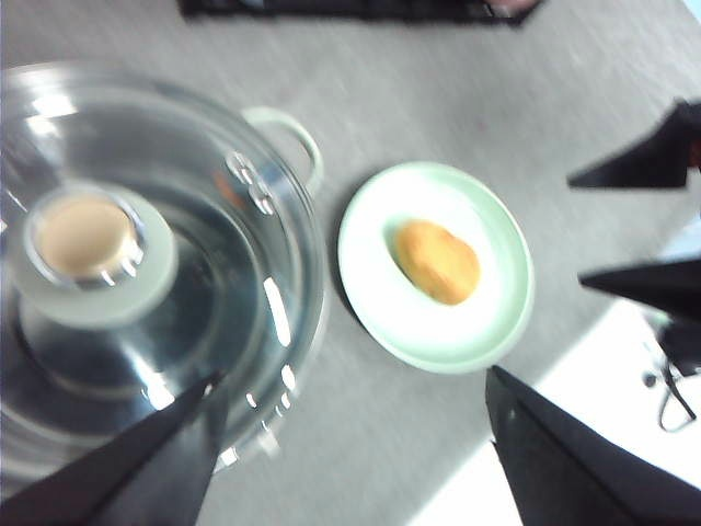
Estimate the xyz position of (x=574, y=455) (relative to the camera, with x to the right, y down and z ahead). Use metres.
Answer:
(0.035, 0.032, 0.084)

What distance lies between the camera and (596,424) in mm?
512

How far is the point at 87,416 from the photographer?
0.332 metres

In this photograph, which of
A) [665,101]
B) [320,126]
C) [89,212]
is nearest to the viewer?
[89,212]

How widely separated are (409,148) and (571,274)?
229 millimetres

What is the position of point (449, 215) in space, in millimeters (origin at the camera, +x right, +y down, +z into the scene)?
(89, -49, 520)

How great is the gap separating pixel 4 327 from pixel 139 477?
325 millimetres

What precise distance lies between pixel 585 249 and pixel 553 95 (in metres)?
0.199

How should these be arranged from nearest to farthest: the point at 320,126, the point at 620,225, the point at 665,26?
1. the point at 320,126
2. the point at 620,225
3. the point at 665,26

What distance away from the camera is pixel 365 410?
0.441 metres

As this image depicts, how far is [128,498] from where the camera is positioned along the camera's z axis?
79mm

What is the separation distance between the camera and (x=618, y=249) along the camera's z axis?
588 mm

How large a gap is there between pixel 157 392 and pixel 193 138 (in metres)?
0.180

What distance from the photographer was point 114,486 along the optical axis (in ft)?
0.250

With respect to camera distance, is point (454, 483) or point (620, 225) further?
point (620, 225)

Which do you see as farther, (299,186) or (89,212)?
(299,186)

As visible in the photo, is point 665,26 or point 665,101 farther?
point 665,26

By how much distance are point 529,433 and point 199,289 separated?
331 mm

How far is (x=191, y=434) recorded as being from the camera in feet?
0.327

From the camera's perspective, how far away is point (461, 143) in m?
0.556

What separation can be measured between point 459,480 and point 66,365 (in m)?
0.335

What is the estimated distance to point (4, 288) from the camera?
1.111 feet

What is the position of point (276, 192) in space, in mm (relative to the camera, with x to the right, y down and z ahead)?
(-58, -46, 326)
